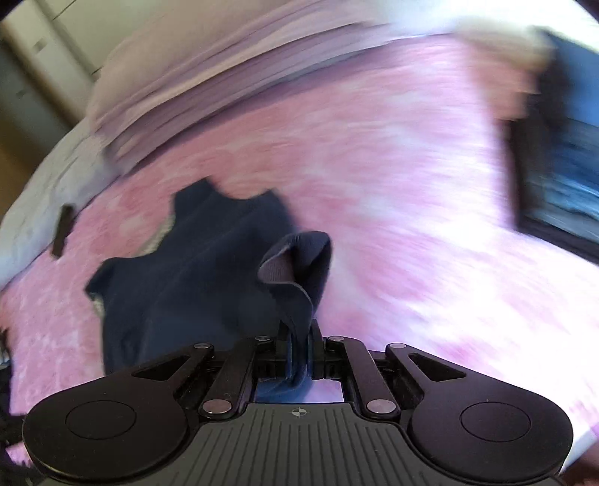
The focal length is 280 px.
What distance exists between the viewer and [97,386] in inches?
2.18

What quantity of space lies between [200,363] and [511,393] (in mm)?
90

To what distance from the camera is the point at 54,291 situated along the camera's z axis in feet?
1.78

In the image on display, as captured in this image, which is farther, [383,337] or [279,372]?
[383,337]

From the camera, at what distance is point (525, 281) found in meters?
0.24

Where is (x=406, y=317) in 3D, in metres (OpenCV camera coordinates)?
(0.122, 0.062, 0.280)

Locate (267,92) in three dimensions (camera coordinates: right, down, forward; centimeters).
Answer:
(-5.3, -34.7, 50.4)

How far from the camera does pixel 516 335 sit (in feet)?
0.74

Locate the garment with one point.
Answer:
[194,276]

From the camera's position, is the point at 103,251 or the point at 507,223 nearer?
the point at 507,223

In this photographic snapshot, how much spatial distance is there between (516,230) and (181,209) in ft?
1.68

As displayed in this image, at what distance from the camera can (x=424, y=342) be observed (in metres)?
0.26

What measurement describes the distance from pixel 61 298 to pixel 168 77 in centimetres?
57.4

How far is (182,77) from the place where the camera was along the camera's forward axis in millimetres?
385

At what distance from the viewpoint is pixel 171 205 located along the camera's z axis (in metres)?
0.48

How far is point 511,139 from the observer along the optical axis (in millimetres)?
283

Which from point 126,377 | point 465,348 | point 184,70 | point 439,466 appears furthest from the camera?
point 184,70

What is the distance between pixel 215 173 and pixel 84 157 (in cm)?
47.8
